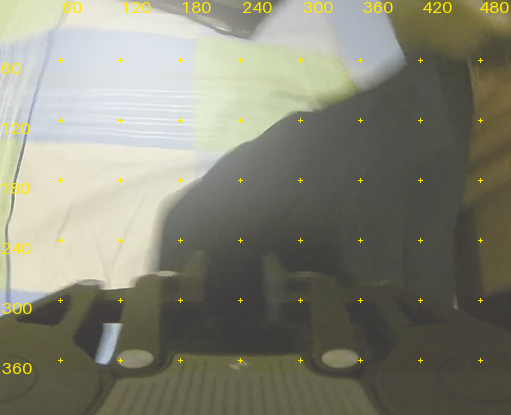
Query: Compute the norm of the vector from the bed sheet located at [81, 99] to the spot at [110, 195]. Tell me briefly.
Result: Estimated: 11.0 cm.
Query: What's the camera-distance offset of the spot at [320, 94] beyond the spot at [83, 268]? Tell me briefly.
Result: Something like 10.8 cm.
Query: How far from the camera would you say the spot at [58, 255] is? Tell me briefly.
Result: The camera is 25.7 cm from the spot at [58, 255].
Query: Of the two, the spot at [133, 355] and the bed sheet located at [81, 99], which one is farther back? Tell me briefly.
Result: That's the bed sheet located at [81, 99].
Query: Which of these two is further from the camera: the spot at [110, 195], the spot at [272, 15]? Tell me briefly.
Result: The spot at [272, 15] is further away.
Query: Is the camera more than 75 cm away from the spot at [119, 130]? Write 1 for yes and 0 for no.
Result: 0
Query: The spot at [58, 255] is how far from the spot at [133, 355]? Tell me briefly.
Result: roughly 23.8 cm
